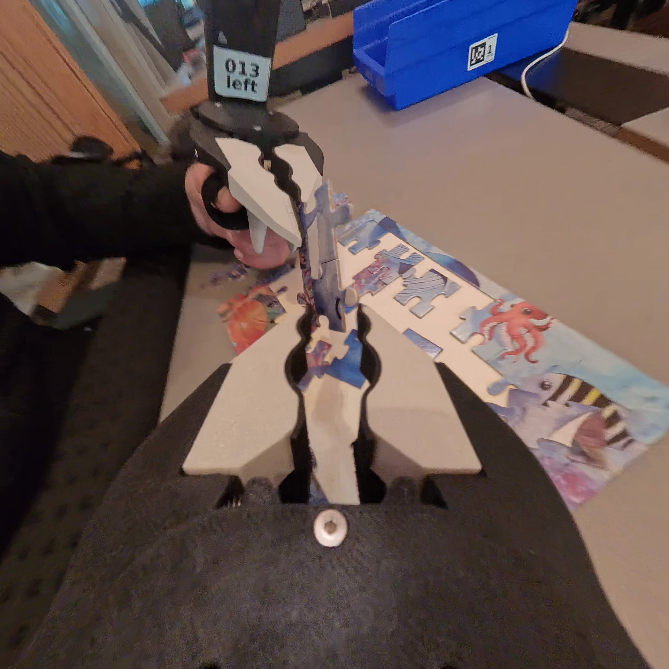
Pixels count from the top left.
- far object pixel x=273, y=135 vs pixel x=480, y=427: Pixel x=273, y=135
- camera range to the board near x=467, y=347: 8.2 inches
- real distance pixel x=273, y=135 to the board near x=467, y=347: 8.3 inches
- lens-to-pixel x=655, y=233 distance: 8.5 inches
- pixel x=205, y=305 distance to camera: 12.7 inches
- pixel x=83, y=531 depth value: 7.5 inches
